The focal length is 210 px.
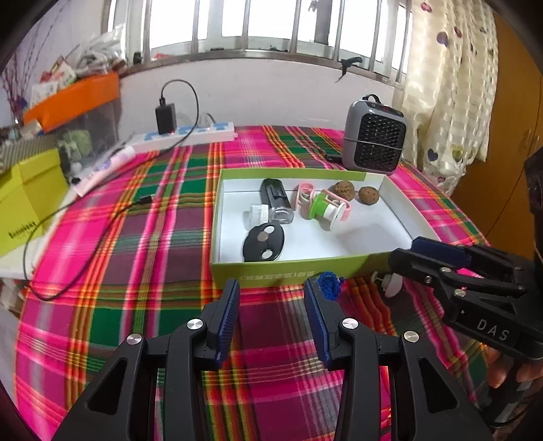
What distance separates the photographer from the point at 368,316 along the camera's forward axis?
0.155 m

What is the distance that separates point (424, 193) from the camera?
0.331 meters

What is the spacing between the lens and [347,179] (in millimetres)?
275

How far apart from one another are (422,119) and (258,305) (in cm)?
81.8

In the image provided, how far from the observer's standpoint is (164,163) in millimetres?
328

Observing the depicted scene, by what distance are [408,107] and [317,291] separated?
30.38 inches

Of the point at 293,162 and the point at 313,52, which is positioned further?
the point at 313,52

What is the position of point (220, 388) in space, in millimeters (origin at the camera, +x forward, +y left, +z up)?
(110, 35, -107)

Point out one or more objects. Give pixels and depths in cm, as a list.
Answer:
- box (288, 268): 15.5 cm

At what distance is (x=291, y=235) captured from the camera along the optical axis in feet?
0.714

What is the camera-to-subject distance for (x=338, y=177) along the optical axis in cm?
27.1

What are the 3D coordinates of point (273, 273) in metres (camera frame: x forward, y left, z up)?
(0.157, -0.001, -0.033)

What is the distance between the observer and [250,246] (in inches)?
7.31

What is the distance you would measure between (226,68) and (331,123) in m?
0.367

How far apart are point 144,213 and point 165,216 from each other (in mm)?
34

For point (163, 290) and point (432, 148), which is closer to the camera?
point (163, 290)

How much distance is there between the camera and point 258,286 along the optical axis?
0.555ft

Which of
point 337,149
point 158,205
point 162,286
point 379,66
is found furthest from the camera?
point 379,66
